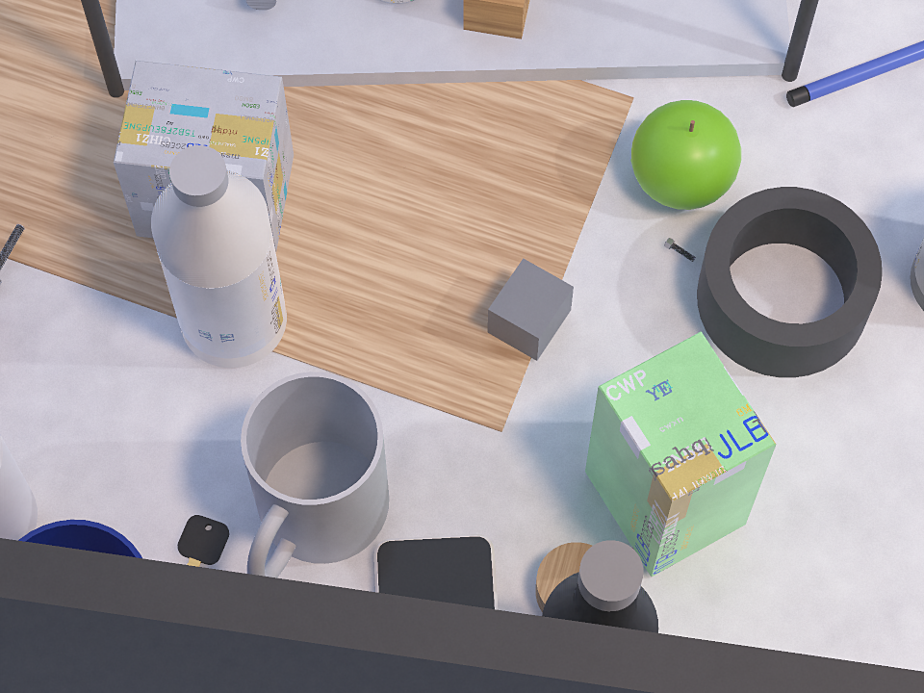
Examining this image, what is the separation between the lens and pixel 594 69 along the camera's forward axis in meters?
1.368

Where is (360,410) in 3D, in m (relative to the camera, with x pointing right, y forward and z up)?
(-0.057, 1.206, -0.036)

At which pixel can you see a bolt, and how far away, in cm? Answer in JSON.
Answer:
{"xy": [679, 249], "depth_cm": 132.9}

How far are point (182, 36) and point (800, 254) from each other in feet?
1.365

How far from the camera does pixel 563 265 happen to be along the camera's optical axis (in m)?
1.328

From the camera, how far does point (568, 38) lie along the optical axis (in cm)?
137.4

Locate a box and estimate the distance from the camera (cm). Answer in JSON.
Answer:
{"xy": [206, 118], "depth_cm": 125.6}

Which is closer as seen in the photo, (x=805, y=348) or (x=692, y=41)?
(x=805, y=348)

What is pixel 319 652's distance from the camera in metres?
0.712

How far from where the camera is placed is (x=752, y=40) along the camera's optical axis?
1.374 metres

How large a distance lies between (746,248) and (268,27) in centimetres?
33.7

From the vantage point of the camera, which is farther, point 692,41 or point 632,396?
point 692,41

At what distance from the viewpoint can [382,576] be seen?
1.242 metres

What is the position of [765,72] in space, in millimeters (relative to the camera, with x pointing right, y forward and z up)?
(195, 1378, 176)

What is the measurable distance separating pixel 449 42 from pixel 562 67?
2.91 inches

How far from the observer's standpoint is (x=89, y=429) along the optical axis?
4.222 feet

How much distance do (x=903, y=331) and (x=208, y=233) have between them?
0.437 meters

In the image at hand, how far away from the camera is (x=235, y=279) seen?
1192 mm

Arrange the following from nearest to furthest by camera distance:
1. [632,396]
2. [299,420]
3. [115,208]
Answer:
[632,396] → [299,420] → [115,208]
